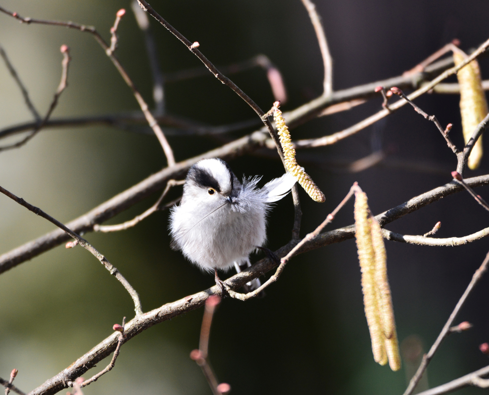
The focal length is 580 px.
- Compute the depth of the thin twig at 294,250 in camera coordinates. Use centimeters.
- 21.1 cm
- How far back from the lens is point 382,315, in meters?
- 0.199 m
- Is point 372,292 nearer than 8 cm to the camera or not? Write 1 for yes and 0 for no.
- 0
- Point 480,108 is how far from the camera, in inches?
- 9.9 in
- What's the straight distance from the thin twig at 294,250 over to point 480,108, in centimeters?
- 11.0 cm
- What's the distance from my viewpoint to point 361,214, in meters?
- 0.200 m
